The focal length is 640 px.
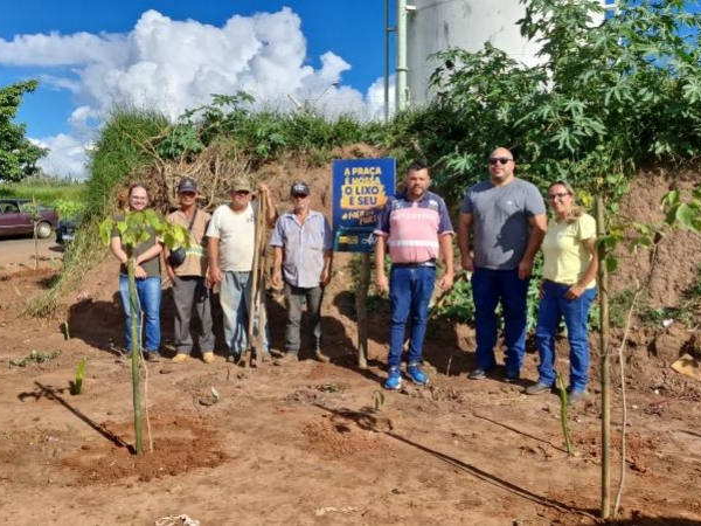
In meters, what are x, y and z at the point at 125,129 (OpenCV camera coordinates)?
(-3.33, -1.98, 9.59)

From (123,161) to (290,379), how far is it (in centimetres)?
516

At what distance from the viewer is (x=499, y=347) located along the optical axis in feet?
20.3

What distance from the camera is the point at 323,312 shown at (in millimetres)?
7129

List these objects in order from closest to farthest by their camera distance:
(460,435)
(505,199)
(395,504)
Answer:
(395,504), (460,435), (505,199)

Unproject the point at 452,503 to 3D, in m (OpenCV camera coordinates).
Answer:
(0.53, 1.25, 3.33)

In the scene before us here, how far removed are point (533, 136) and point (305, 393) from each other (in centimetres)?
371

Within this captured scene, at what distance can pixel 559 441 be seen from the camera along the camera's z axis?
13.6 feet

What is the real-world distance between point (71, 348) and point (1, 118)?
24.8 metres

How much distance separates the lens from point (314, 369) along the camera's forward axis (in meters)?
5.91

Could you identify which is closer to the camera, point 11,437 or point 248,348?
point 11,437

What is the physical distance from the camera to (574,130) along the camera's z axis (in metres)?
6.64

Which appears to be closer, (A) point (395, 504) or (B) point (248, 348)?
(A) point (395, 504)

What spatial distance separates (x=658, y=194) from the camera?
6.98m

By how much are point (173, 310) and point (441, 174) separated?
3.56 m

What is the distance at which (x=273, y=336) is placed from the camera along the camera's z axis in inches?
276

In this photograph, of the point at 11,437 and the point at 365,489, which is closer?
the point at 365,489

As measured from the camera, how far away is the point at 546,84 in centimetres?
704

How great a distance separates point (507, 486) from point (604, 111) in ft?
15.5

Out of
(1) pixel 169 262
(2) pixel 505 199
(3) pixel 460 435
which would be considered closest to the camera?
(3) pixel 460 435

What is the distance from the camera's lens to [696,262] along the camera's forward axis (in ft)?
20.8

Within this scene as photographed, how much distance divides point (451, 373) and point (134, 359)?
2.91m

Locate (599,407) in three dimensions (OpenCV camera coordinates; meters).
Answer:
(1.86, 1.08, 4.74)
